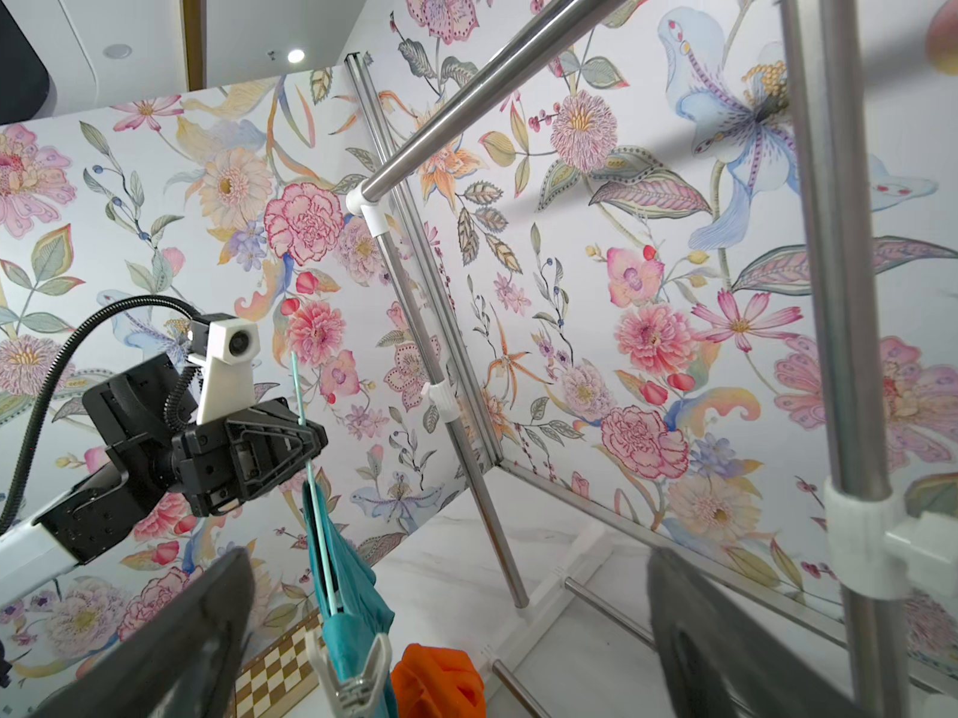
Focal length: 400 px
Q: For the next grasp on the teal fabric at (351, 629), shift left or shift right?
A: left
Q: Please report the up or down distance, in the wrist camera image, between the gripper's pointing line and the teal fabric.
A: down by 16.5 cm
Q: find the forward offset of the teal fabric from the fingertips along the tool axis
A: 8.3 cm
